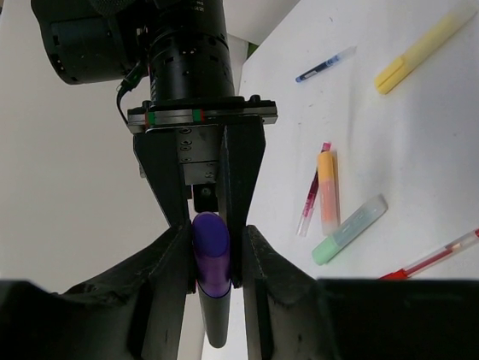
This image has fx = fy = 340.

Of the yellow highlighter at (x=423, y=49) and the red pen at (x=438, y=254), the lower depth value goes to the red pen.
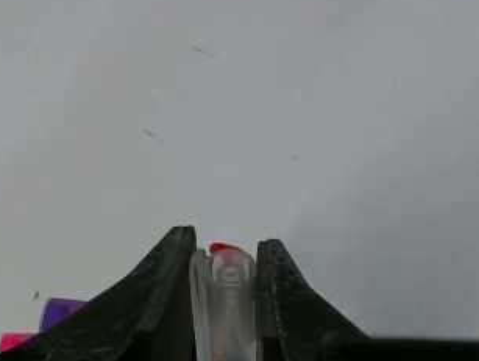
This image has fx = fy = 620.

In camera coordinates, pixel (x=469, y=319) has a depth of 326 mm.
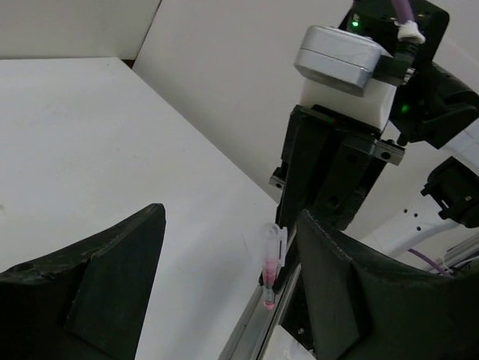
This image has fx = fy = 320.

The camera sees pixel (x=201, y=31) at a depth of 858 mm.
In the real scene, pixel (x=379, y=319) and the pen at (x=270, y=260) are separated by 164 mm, point to point.
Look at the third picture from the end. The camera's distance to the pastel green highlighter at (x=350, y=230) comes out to 397 mm.
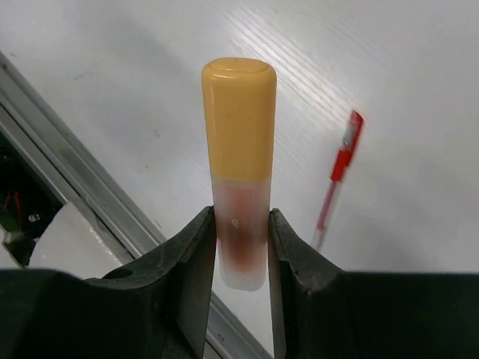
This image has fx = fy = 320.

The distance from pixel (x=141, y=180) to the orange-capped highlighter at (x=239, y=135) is 300 mm.
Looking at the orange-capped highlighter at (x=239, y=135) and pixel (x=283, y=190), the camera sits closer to the orange-capped highlighter at (x=239, y=135).
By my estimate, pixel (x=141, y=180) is 383 mm from the camera.
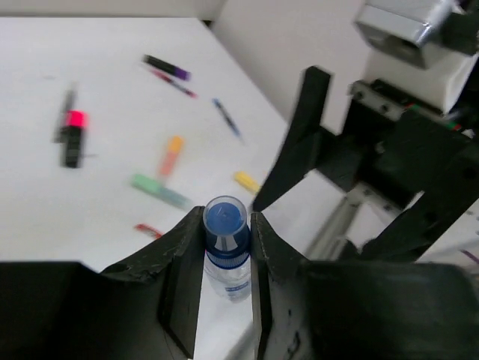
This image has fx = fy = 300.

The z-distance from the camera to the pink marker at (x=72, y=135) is 467 mm.
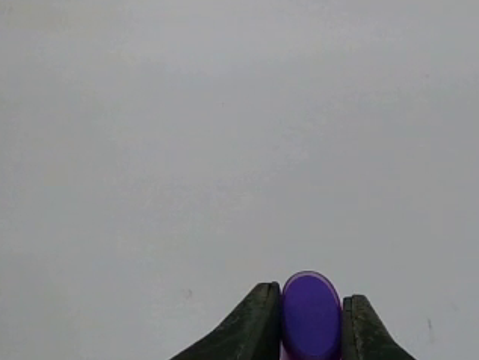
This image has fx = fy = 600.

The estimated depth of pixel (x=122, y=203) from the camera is 413 mm.
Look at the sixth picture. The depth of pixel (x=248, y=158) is 432 mm.
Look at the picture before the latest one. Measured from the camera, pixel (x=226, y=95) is 774 mm away.
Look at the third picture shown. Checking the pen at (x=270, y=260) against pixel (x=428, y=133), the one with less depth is the pen at (x=270, y=260).
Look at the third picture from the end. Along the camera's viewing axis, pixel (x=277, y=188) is 324 mm out.
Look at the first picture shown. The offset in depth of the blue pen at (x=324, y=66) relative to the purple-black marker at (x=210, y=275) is 402 mm.
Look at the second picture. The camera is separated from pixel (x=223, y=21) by 403 mm.
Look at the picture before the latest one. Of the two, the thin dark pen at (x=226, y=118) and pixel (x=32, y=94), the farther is the thin dark pen at (x=226, y=118).
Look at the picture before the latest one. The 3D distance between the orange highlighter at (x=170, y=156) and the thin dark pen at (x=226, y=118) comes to 221 mm.
